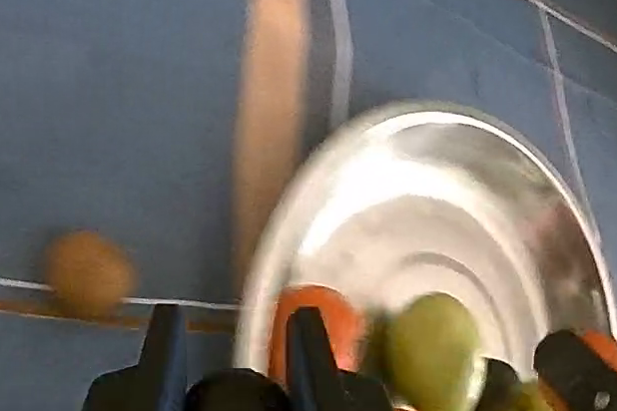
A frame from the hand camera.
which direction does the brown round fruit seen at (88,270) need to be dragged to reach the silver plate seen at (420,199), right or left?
right

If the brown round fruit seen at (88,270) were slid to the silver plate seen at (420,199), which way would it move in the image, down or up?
up

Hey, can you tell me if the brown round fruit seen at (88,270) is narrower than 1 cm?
No

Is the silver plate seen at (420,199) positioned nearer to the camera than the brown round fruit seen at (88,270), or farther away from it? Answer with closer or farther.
farther

